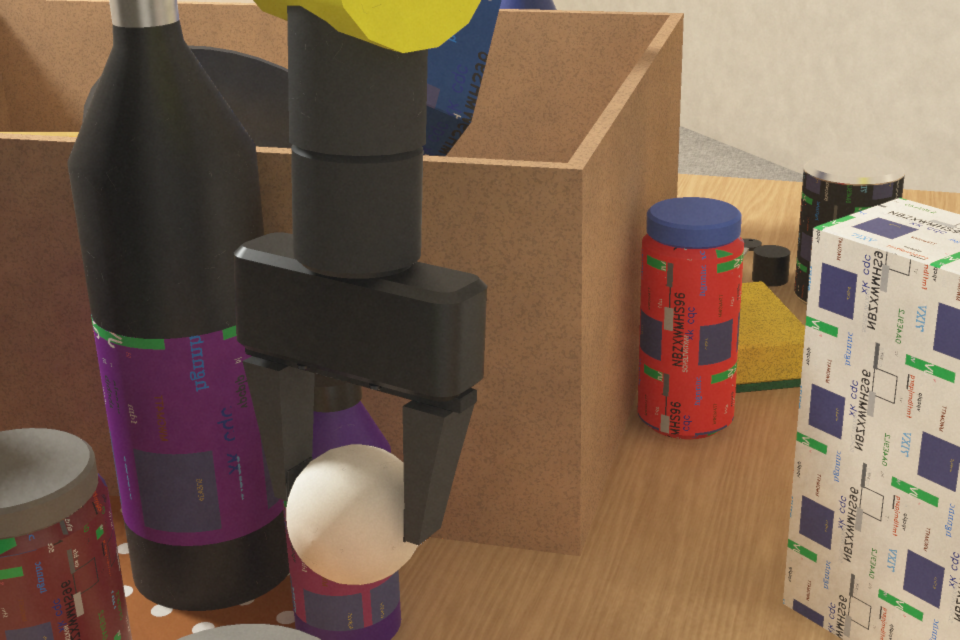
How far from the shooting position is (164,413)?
631mm

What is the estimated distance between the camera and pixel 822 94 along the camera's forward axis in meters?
3.971

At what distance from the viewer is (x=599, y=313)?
0.711m

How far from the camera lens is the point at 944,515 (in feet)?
1.875

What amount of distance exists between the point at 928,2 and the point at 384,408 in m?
3.203

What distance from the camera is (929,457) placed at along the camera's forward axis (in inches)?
22.43

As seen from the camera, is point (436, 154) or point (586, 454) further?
point (436, 154)

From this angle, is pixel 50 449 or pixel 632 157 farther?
pixel 632 157

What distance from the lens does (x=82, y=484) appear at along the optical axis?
56.7cm

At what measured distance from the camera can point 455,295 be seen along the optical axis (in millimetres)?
467

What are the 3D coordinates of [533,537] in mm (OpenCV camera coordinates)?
(29, 119, 718)

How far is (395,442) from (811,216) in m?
0.429

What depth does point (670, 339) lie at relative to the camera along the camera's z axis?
801 millimetres

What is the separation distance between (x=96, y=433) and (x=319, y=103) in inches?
15.19

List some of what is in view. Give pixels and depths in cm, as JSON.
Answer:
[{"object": "jar", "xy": [690, 316], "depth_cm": 79.1}, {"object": "ball", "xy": [350, 515], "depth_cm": 50.7}]

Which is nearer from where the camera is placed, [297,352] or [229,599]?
[297,352]

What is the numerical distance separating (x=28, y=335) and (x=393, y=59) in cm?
39.4

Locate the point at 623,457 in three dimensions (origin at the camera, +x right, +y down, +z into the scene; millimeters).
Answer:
(89, 85, 813)
